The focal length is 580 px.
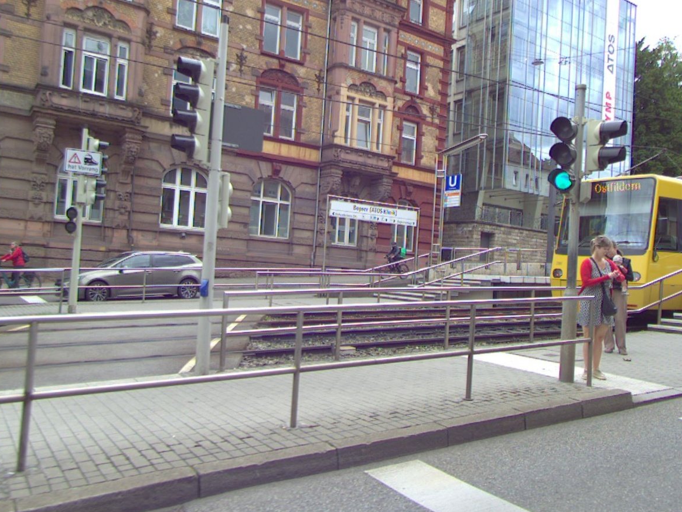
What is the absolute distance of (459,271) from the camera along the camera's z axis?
20479 millimetres

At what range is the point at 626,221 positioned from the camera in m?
14.4

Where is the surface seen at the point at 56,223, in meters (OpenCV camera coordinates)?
(-10.83, -1.18, 21.34)

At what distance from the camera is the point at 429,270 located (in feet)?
68.8

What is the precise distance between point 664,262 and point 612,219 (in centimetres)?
360

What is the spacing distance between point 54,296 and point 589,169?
14.2 m

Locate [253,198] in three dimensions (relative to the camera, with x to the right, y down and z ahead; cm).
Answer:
(-459, -290, 3002)

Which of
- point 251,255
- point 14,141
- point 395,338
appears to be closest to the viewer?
point 395,338

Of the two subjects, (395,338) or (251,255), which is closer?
(395,338)

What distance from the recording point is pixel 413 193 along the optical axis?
31.4m

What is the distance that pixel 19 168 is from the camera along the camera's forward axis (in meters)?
20.3

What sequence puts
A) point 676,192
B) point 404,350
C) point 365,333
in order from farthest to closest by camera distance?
point 676,192 → point 365,333 → point 404,350

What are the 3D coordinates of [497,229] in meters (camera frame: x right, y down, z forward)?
(9.43, -1.59, 35.50)

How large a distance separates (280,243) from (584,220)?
1439 centimetres

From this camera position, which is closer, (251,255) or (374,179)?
(251,255)

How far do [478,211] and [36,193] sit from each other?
27302 mm

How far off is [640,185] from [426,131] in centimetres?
1892

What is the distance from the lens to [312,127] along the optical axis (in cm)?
2759

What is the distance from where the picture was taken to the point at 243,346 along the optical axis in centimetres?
865

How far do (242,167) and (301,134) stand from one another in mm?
3489

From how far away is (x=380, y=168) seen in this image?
93.7 ft

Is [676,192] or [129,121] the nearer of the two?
[676,192]

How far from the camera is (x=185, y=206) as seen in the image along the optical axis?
24.4 m
